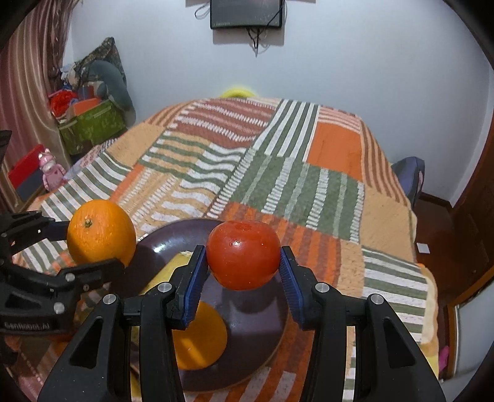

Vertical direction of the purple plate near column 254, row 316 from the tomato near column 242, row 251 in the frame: down
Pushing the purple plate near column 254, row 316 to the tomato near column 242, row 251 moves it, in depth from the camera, closer
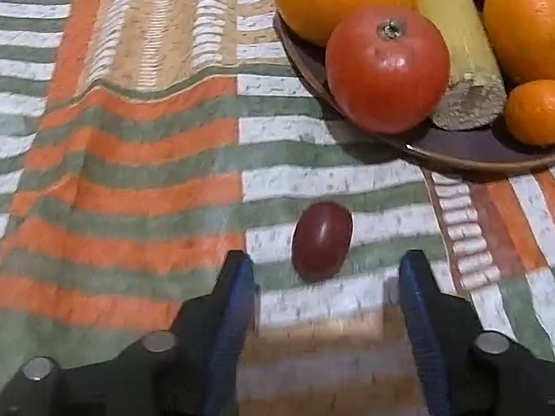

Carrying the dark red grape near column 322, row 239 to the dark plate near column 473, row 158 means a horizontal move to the right in the frame.
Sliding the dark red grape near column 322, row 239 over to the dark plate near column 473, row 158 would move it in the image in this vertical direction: up.
